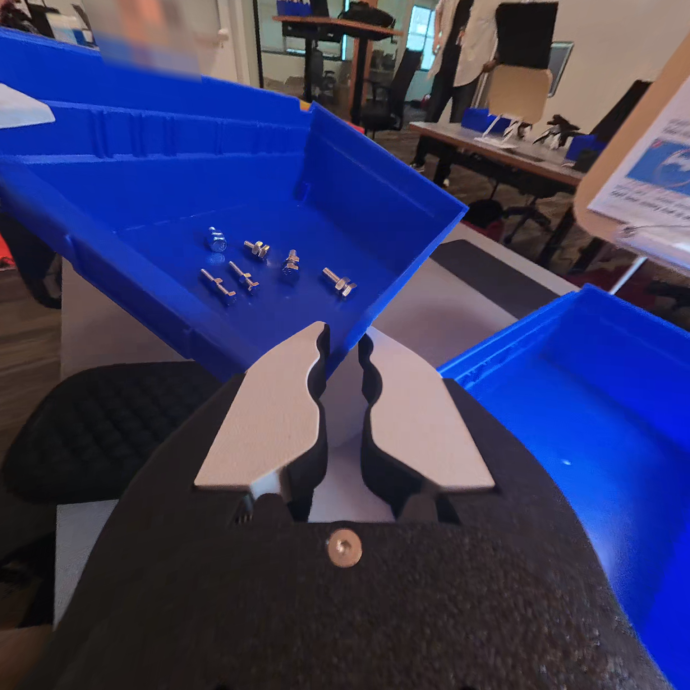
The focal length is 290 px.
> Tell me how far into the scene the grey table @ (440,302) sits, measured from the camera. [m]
0.455m.
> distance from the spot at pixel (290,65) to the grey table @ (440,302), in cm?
631.2cm.
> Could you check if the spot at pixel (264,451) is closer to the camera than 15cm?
Yes.
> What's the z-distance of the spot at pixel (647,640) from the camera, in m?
0.198m.
